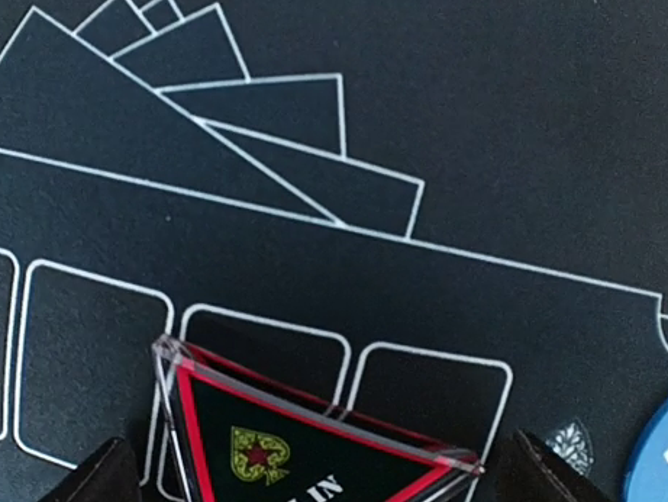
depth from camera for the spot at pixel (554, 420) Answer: 4.0 in
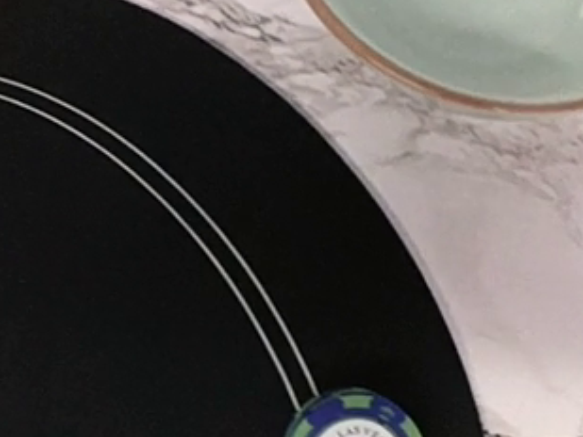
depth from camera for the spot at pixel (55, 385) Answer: 7.8 in
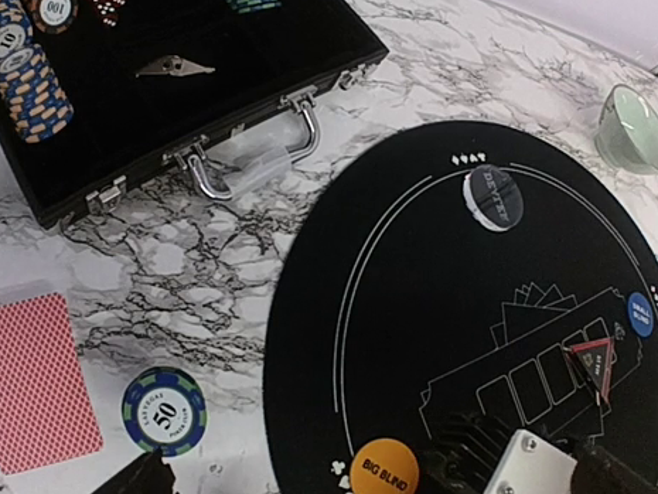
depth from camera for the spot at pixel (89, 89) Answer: 11.2 in
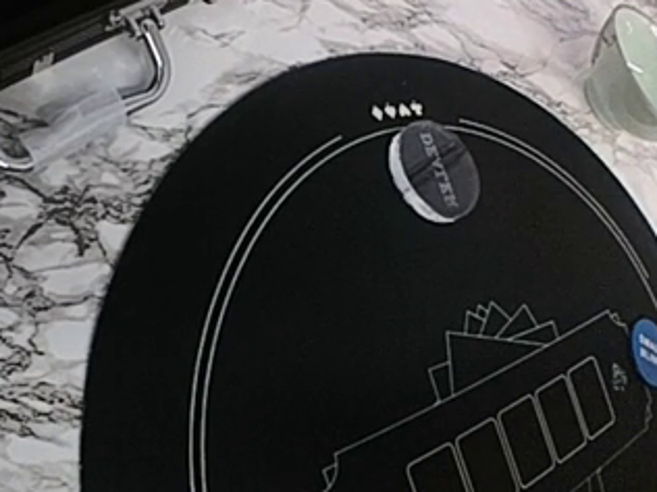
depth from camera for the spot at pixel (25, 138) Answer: 10.6 in
